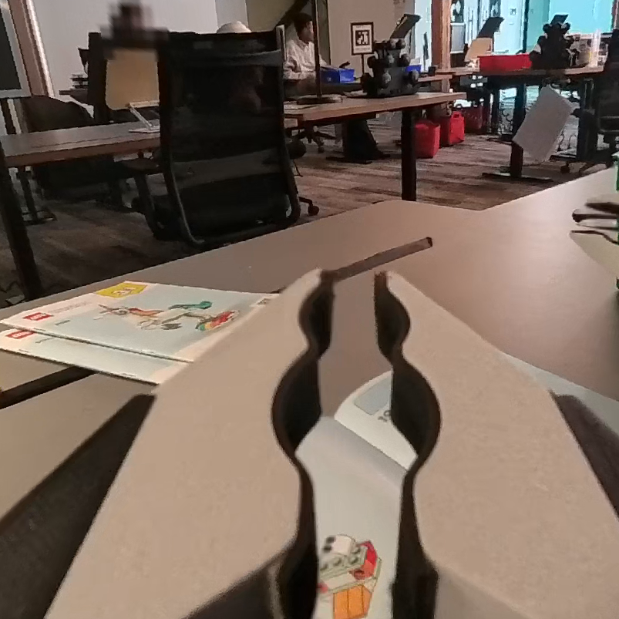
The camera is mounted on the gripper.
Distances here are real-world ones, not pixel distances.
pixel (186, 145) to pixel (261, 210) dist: 1ft
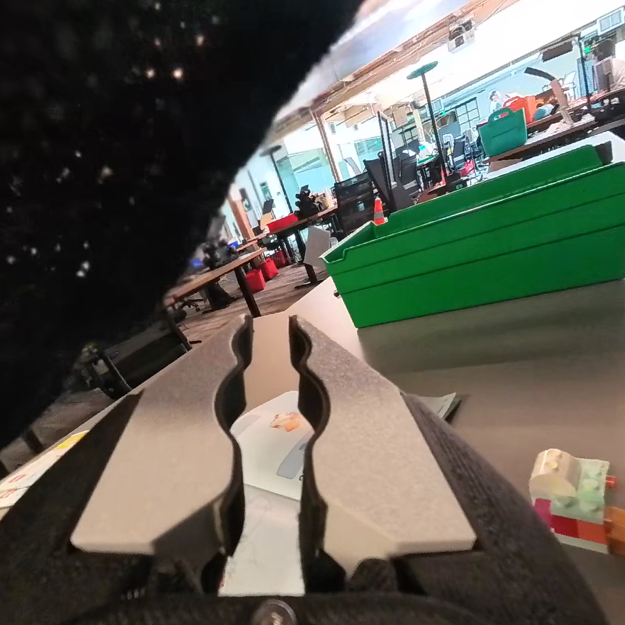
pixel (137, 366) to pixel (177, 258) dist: 7ft
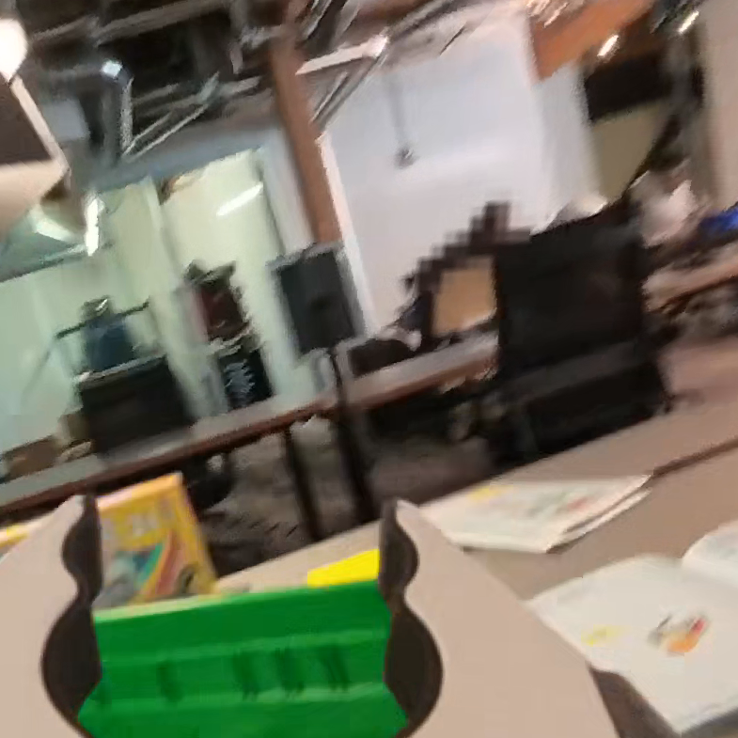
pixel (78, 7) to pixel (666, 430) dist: 16ft
